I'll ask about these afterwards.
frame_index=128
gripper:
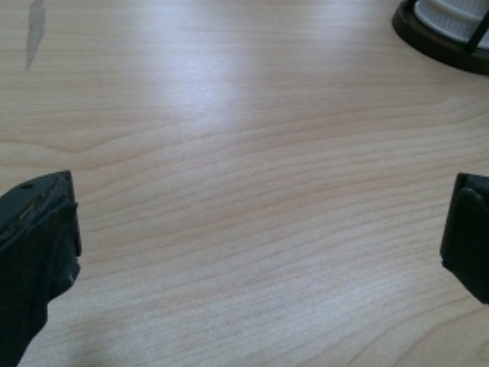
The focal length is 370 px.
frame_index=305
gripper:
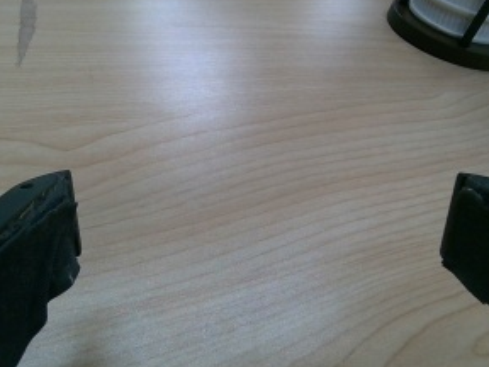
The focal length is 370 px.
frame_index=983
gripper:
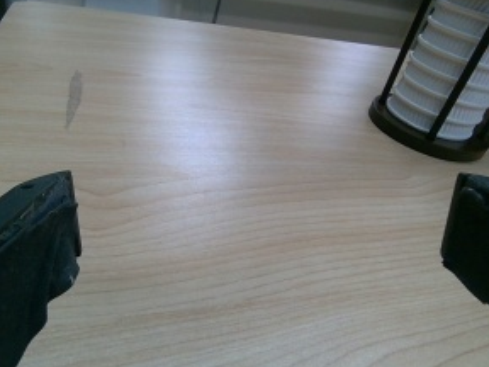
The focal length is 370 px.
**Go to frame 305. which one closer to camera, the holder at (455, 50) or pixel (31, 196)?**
pixel (31, 196)

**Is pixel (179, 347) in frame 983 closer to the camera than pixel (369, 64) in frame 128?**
yes

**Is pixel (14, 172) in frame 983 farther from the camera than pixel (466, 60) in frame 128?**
no

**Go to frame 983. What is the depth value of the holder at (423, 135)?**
roughly 32.3 cm

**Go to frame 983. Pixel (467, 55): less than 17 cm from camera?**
no

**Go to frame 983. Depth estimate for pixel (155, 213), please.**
roughly 19.0 cm

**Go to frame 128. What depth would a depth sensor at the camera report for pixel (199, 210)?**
roughly 14.6 cm

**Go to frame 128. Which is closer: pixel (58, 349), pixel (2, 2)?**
pixel (58, 349)

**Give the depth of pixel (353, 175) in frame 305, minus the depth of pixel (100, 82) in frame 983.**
-11.7 cm

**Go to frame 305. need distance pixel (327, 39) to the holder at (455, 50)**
roughly 9.0 cm

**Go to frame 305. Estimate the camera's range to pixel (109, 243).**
roughly 12.7 cm

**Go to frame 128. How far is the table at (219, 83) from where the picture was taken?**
roughly 20.6 cm

